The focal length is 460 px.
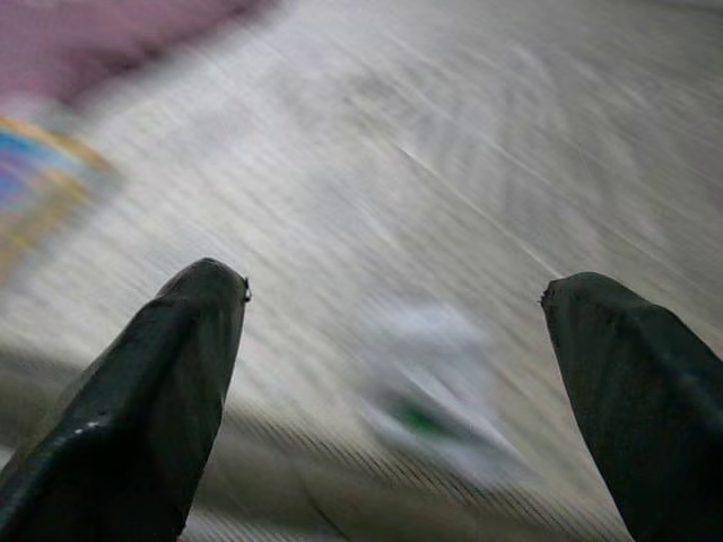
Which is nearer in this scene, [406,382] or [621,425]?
[621,425]

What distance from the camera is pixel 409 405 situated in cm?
24.4

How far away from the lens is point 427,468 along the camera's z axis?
227mm

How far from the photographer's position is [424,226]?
1.219ft

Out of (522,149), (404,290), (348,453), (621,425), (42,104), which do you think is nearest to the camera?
(621,425)

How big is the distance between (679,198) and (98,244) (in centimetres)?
51.7

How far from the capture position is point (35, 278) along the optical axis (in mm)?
294

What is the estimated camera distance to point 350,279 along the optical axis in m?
0.319

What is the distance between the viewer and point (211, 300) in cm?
8.0

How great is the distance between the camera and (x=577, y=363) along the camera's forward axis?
0.090m

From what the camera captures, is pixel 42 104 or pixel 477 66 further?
pixel 477 66

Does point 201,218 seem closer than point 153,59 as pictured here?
Yes

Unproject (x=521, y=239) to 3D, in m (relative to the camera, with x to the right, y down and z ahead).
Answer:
(0.131, -0.024, 0.372)

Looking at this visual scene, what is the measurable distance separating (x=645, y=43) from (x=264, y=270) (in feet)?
3.038

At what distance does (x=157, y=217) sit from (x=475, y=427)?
267 mm

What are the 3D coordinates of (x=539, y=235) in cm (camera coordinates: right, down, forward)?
(14.9, -2.8, 38.0)

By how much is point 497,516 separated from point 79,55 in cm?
54.5

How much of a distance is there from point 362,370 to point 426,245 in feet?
0.423

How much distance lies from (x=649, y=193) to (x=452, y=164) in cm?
19.6

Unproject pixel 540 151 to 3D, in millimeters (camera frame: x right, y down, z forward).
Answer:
(194, -126, 492)

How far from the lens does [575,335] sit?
9.1 centimetres

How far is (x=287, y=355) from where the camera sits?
269 mm

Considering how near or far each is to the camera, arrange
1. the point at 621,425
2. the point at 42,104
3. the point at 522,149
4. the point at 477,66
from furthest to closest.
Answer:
the point at 477,66
the point at 522,149
the point at 42,104
the point at 621,425
